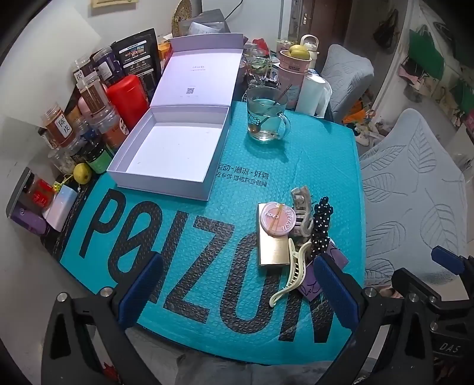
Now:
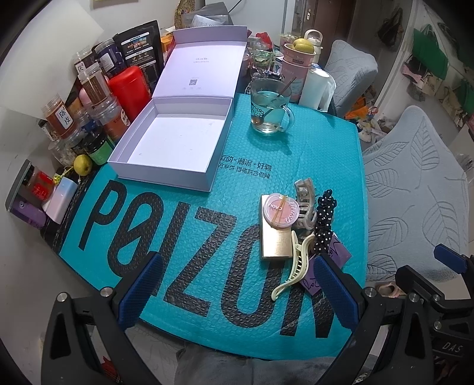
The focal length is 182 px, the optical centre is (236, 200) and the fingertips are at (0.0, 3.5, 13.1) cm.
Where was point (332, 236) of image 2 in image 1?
[329, 242]
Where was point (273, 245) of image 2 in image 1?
[271, 252]
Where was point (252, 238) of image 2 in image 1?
[250, 245]
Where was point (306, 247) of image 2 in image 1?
[303, 254]
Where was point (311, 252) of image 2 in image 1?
[308, 258]
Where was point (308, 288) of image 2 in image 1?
[306, 294]
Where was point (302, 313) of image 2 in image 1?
[300, 318]
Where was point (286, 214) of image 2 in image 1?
[282, 222]
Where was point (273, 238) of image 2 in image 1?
[270, 246]
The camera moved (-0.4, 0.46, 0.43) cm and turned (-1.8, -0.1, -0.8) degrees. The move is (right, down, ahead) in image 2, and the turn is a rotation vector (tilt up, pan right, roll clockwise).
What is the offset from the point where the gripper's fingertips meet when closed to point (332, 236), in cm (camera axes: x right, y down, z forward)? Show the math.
Match in image 1: (329, 242)
Lens distortion: too large to triangulate
Estimated depth: about 24.0 cm
Right of the camera: about 14.3 cm
Down from the camera: about 5.3 cm
Offset = (right, down, depth) - fingertips = (14.3, 5.3, 24.0) - (0.0, 3.5, 13.1) = (14.3, 1.8, 10.9) cm
Would the fingertips close on that exact spot? no
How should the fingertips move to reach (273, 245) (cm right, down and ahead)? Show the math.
Match in image 1: (271, 252)
Lens distortion: small
Corrected for the turn = (271, 252) rotated by (1.8, 0.1, 0.8) degrees = (270, 246)
Shift in x = 270 - 273 = -3 px, too small to triangulate
Estimated depth: about 24.7 cm
Right of the camera: about 5.3 cm
Down from the camera: about 6.3 cm
Offset = (right, down, depth) - fingertips = (5.3, 6.3, 24.7) - (0.0, 3.5, 13.1) = (5.3, 2.8, 11.6) cm
Would the fingertips close on that exact spot? no
